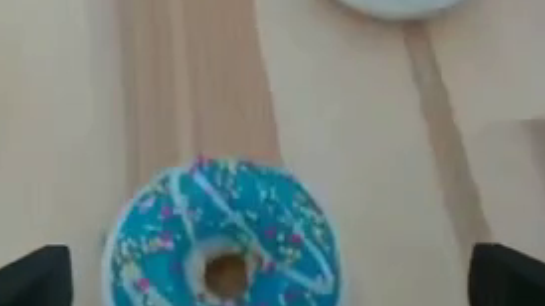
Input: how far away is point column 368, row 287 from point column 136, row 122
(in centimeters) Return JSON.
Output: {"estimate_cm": 6.6}
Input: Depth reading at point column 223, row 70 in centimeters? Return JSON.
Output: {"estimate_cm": 16.2}
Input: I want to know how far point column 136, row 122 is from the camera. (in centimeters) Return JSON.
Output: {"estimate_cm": 15.4}
